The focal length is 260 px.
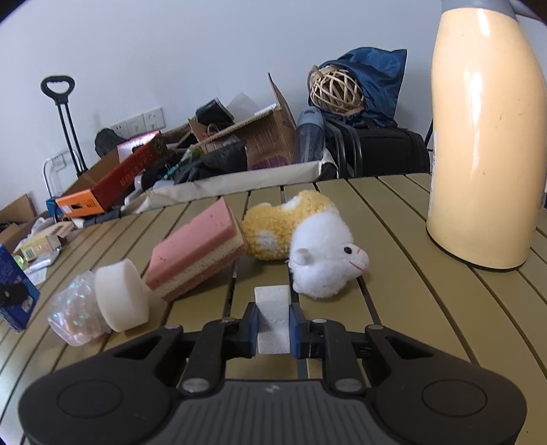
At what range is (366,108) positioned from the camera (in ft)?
2.524

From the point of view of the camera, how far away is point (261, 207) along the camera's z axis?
0.271 metres

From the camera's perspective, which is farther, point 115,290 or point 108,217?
point 108,217

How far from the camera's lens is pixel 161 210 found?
1.625 ft

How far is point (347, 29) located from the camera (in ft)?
2.592

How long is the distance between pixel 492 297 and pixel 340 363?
0.203 meters

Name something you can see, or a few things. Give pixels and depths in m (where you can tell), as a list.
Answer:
- pink sponge [199,251]: 0.218 m
- white cap [124,296]: 0.178 m
- folded white paper scrap [272,319]
- plush sheep [308,254]: 0.189 m

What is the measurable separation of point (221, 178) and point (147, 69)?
0.757 metres

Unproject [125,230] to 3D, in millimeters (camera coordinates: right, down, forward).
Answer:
(-280, 10, 436)

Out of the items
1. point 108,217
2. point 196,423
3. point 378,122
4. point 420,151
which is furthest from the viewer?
point 378,122

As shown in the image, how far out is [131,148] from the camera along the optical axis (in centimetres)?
80.8

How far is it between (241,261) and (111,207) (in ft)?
1.588

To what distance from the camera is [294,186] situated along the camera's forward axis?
473mm

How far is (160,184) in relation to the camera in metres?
0.564

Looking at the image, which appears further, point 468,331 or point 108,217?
point 108,217

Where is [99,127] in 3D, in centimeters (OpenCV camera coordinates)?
(-77.8, -44.8, 92.2)

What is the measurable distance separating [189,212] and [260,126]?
293mm

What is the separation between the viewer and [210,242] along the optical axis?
21.8cm
